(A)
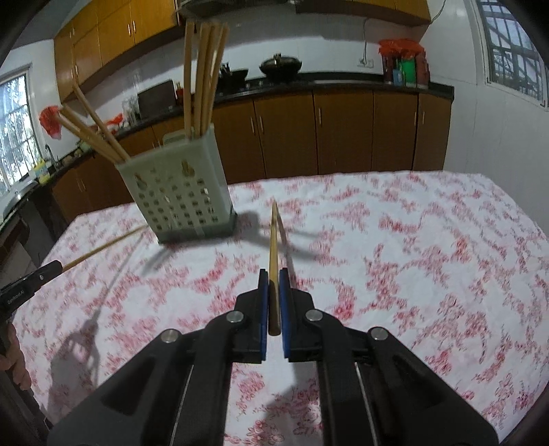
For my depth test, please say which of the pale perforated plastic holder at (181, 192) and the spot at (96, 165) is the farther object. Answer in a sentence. Looking at the pale perforated plastic holder at (181, 192) and the spot at (96, 165), the one further back is the spot at (96, 165).
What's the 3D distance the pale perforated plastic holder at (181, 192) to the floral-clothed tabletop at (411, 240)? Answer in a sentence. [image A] The Euclidean distance from the pale perforated plastic holder at (181, 192) to the floral-clothed tabletop at (411, 240) measures 0.3 m.
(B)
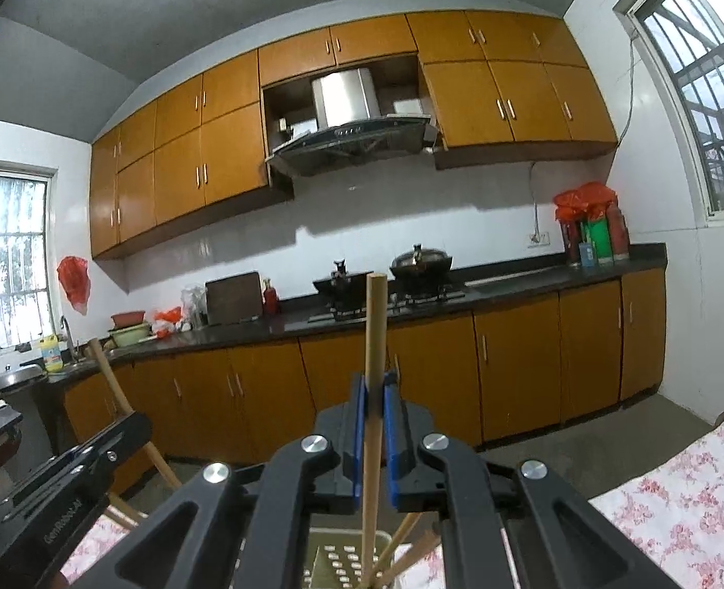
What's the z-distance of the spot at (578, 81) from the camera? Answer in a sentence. The distance from the camera to the spot at (578, 81) is 1.2 m.
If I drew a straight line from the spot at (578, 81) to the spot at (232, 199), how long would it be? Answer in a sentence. The spot at (578, 81) and the spot at (232, 199) sit about 2.2 m from each other.
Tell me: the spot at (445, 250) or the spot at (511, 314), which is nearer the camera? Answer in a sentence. Comparing the spot at (445, 250) and the spot at (511, 314), the smaller distance from the camera belongs to the spot at (511, 314).
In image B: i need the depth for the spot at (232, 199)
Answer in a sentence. The estimated depth of the spot at (232, 199) from the camera is 1.6 m.
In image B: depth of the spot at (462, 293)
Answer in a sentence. Relative to the camera, the spot at (462, 293) sits at a depth of 1.4 m.
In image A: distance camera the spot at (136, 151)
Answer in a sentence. The estimated depth of the spot at (136, 151) from the camera is 1.3 m.
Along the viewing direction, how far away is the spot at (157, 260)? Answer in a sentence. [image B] The range from the camera to the spot at (157, 260) is 2.1 m.
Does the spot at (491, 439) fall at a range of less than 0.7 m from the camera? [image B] no
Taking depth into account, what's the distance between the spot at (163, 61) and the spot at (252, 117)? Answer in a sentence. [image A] Measured in 3D, the distance from the spot at (163, 61) to the spot at (252, 117) is 1.2 m.
